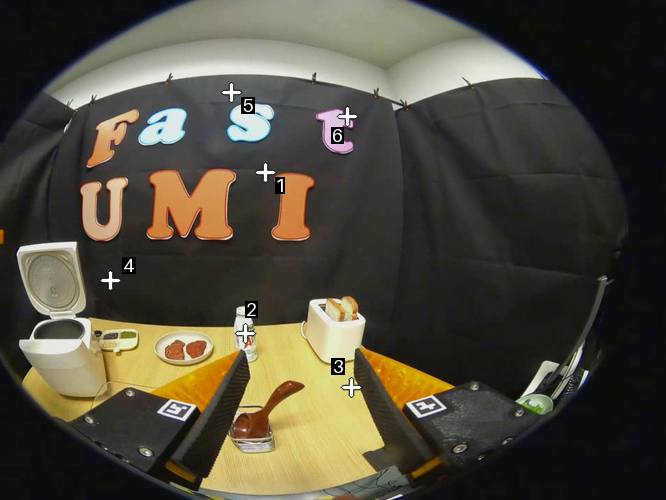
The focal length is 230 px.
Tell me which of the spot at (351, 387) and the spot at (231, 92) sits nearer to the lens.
The spot at (351, 387) is closer to the camera.

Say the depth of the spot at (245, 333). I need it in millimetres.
Around 540 millimeters.

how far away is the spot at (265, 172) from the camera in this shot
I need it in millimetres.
It's about 823 millimeters away.

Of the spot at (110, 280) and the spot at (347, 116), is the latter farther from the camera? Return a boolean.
true

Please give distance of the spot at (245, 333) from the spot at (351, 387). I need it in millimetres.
That's roughly 337 millimeters.

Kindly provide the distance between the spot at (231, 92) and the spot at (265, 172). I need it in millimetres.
About 522 millimeters apart.

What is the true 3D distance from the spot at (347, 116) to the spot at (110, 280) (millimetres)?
Close to 1458 millimeters.

